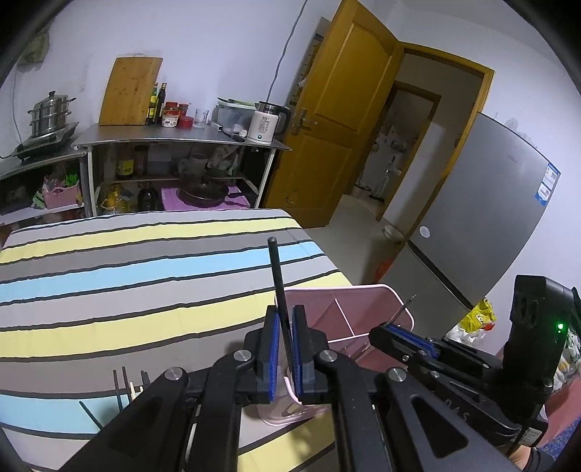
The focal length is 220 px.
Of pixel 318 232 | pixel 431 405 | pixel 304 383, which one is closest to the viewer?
pixel 431 405

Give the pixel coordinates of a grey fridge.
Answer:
(483,210)

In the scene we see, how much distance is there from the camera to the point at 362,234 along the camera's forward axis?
2407mm

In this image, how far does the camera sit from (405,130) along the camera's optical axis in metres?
2.89

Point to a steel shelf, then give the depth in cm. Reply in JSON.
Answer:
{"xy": [182, 135], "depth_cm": 90.0}

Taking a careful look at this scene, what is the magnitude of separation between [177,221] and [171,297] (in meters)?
0.20

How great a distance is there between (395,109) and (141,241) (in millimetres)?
3851

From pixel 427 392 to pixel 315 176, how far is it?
5.696 feet

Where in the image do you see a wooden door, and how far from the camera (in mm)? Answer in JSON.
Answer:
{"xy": [338, 119], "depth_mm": 1369}

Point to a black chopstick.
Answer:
[277, 276]

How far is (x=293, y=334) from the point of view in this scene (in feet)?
0.31

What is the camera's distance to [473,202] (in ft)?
2.28

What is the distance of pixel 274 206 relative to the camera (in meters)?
1.63

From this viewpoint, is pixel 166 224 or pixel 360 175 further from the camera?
pixel 360 175

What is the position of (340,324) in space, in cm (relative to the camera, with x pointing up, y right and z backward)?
(-7.2, 5.4, -21.4)

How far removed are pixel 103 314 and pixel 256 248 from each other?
0.31m

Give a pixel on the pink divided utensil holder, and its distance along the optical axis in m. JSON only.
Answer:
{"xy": [363, 301], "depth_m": 0.242}

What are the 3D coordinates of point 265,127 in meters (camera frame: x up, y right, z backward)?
(0.669, -0.118, -1.053)

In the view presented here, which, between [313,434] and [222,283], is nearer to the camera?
[313,434]

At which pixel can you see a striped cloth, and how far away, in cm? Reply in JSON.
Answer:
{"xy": [145, 276], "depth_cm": 29.8}

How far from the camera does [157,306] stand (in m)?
0.27

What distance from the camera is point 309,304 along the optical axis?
213mm

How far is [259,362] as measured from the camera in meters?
0.08
